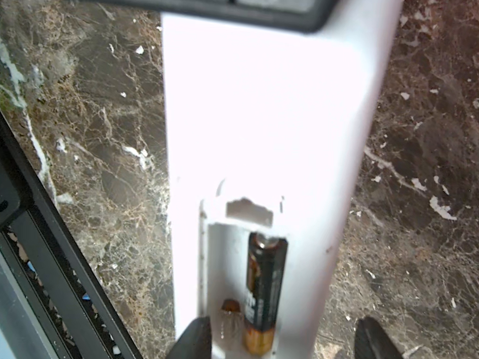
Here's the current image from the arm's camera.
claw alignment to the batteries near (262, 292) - 4 millimeters to the left / 17 millimeters up
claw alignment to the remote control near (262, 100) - 3 millimeters to the left / 68 millimeters up
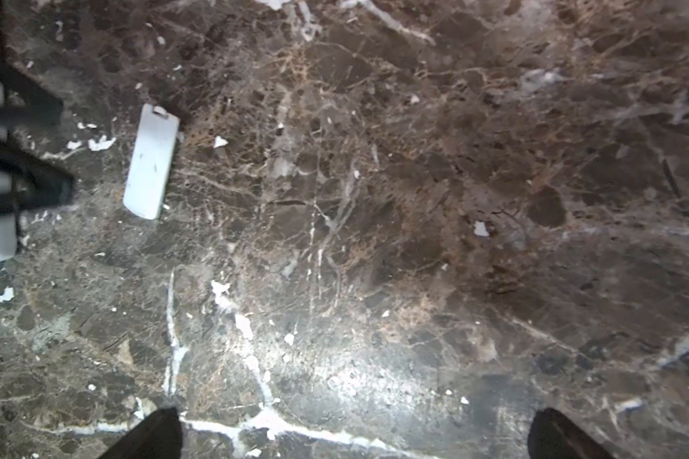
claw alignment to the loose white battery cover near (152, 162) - 114 millimeters to the left / 28 millimeters up
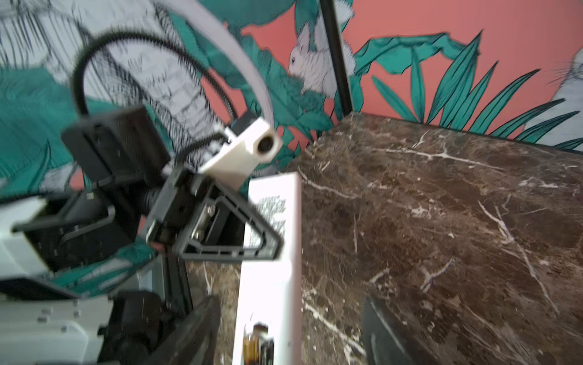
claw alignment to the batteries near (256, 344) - 21 millimeters to the left / 63 millimeters down
